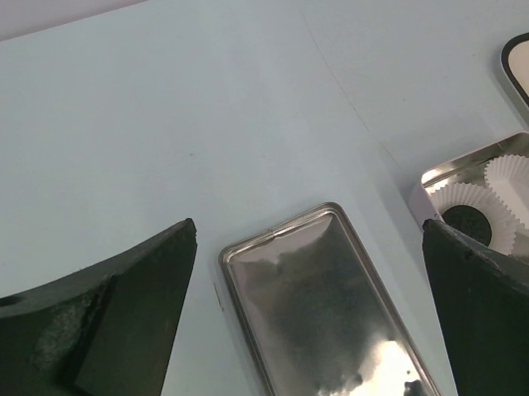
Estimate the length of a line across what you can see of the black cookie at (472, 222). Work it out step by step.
True span ≈ 4.1 cm
Edge pixels: (449, 209), (491, 233)
Apparent span = √((491 − 449)² + (233 − 209)²) = 48 px
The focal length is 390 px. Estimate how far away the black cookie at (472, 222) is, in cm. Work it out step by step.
Depth = focal length × true span ÷ apparent span = 390 × 4.1 ÷ 48 = 33.3 cm
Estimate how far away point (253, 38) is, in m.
0.45
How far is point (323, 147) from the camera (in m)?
0.39
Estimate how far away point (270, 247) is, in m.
0.34
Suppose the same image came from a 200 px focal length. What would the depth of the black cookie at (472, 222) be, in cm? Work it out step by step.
Depth = focal length × true span ÷ apparent span = 200 × 4.1 ÷ 48 = 17.1 cm
